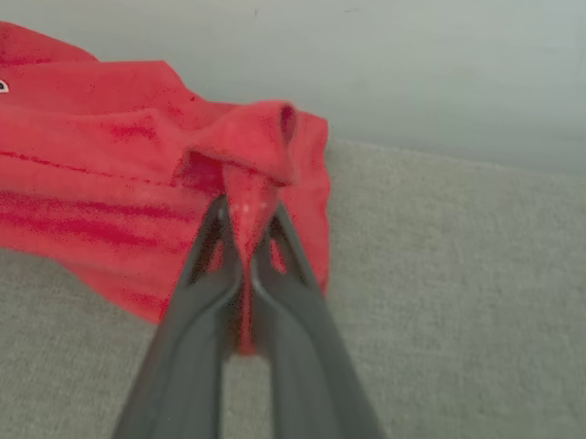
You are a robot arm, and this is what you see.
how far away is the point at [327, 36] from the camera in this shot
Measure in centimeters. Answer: It's roughly 38.0 cm from the lens.
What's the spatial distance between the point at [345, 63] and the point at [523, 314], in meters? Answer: I get 0.250 m.
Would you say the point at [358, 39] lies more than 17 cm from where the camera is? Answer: yes
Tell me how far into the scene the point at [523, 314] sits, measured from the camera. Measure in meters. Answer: Around 0.217 m.
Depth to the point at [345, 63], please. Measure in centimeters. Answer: Looks like 39.9 cm.
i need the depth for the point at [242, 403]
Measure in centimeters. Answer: The point at [242, 403] sits about 18.3 cm away.
